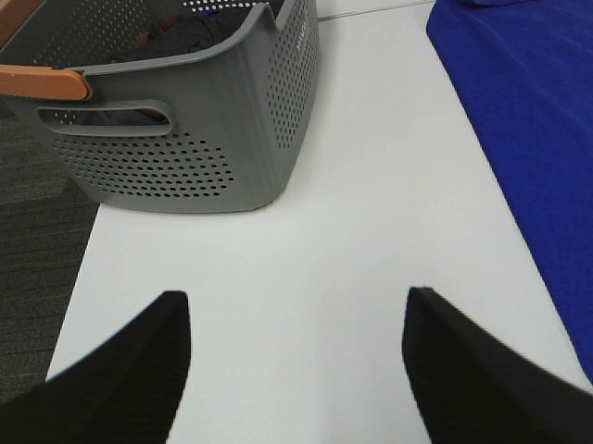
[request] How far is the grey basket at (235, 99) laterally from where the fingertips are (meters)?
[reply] 0.042 left
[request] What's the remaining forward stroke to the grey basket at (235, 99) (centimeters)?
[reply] 26.1
